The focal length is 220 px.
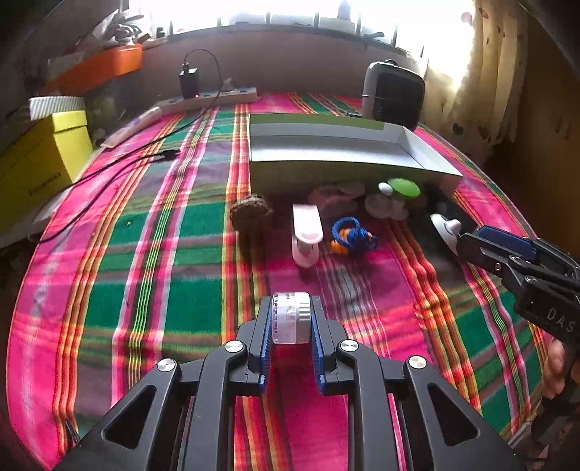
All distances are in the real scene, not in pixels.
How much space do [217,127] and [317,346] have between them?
0.346 m

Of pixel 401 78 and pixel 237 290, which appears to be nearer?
pixel 237 290

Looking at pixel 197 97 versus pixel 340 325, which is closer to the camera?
pixel 340 325

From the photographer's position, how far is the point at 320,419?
0.089 m

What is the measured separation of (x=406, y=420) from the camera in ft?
0.162

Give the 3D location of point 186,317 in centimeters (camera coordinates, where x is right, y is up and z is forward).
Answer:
(-6.3, -4.3, 12.1)

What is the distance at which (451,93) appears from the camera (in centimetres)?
50.9

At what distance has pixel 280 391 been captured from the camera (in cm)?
9.9

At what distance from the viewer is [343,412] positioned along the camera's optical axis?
0.091 metres

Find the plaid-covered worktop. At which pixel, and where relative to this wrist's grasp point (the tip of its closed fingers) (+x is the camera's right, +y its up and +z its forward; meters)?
[152,275], offset (-0.097, 0.014, 0.006)

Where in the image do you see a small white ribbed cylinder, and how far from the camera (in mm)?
(291, 322), 103 mm

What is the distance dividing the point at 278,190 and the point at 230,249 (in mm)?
66

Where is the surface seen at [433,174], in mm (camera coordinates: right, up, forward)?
(152, 76, 193)

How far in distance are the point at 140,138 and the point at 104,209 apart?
0.641ft

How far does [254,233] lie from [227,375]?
112 mm

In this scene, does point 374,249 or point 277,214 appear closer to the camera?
point 374,249

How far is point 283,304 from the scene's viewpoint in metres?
0.108

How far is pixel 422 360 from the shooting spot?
6.4 centimetres

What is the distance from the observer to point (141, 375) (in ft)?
0.303
